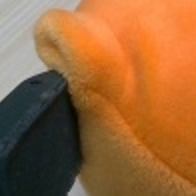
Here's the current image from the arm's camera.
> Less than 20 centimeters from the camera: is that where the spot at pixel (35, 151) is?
Yes.
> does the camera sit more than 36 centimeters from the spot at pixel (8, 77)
No.
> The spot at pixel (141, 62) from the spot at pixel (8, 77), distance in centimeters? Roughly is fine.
About 16 centimeters.
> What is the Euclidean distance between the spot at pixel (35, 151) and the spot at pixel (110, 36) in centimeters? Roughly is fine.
About 3 centimeters.
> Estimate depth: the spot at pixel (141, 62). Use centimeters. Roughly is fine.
About 9 centimeters.
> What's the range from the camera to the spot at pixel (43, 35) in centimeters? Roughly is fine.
About 10 centimeters.
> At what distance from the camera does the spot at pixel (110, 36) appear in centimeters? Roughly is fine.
About 9 centimeters.
